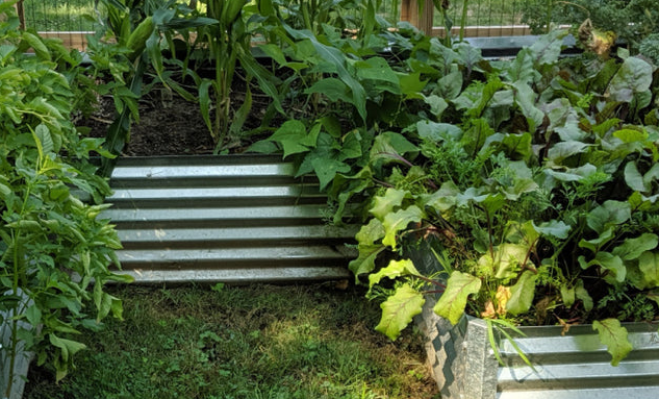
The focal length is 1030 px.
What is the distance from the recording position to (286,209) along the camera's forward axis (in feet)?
10.6

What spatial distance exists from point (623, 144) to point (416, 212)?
0.55m

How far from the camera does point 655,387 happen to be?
2.61m

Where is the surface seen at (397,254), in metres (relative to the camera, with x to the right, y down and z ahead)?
(0.19, 0.16, 3.08)

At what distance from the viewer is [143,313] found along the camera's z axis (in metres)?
3.09

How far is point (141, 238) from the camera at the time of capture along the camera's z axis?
3203 mm

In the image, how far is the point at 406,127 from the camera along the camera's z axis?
319 cm

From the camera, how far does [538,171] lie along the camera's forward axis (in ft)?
8.88

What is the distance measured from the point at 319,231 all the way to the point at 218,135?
52 centimetres

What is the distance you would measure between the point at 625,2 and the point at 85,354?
2.46m

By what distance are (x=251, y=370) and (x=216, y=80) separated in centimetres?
106

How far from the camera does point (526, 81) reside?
9.98ft

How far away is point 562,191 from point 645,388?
538 millimetres

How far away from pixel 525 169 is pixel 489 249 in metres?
0.22

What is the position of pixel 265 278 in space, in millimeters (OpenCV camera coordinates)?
(-205, 253, 3289)

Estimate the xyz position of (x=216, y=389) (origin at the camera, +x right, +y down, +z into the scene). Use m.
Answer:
(-0.31, 0.52, 2.80)

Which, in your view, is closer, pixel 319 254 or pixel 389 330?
pixel 389 330

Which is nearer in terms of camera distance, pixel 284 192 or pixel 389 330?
pixel 389 330

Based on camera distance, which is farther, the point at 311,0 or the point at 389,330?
the point at 311,0

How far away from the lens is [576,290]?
2612 millimetres

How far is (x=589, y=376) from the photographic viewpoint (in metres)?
2.57
